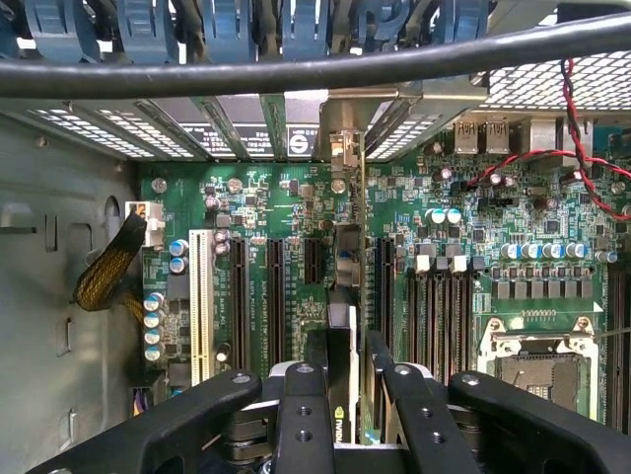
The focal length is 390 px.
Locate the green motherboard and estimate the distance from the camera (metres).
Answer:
[266,226], 0.222 metres

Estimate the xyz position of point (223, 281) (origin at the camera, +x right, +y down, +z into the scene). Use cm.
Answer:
(-5.2, 2.3, 22.0)

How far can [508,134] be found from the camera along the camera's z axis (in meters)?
0.21

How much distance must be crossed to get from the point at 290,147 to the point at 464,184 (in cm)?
9.7

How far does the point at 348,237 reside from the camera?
0.557 feet

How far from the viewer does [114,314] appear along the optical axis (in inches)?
7.93

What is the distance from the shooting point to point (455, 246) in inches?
8.85

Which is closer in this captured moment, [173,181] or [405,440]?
[405,440]

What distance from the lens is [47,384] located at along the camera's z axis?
148 mm

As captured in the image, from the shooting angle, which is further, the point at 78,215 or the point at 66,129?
the point at 78,215

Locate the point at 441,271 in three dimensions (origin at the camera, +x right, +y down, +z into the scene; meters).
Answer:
(0.069, 0.016, 0.211)

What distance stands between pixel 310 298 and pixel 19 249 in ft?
0.45

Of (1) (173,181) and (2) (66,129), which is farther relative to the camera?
(1) (173,181)

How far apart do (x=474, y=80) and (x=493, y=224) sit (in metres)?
0.13

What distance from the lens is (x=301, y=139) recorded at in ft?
0.72

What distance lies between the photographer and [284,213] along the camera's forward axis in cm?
22.2

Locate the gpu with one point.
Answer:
(340, 296)

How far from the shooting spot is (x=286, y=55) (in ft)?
0.33

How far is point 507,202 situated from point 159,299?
0.20 metres
